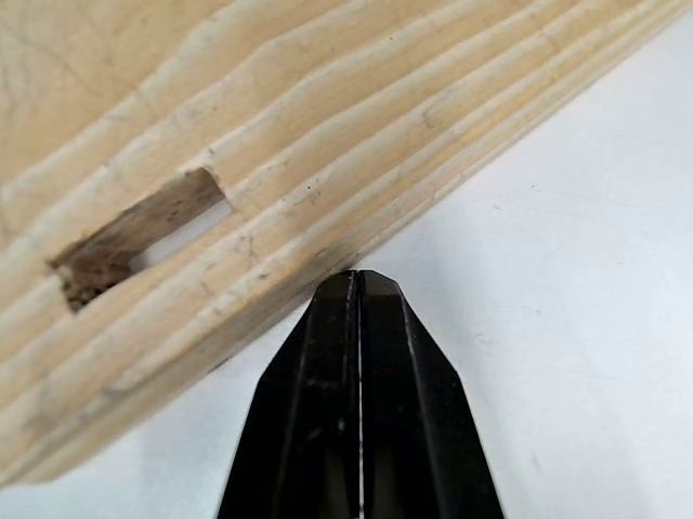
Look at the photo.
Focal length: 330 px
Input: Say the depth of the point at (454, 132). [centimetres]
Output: 8.3
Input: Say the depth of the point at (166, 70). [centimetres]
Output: 7.4
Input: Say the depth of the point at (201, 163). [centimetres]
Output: 7.3
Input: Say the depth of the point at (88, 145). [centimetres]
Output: 7.1
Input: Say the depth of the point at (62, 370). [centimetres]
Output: 6.7
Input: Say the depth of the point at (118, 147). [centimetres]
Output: 7.1
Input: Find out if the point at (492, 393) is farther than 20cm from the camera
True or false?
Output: False
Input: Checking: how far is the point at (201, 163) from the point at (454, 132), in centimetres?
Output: 6.1
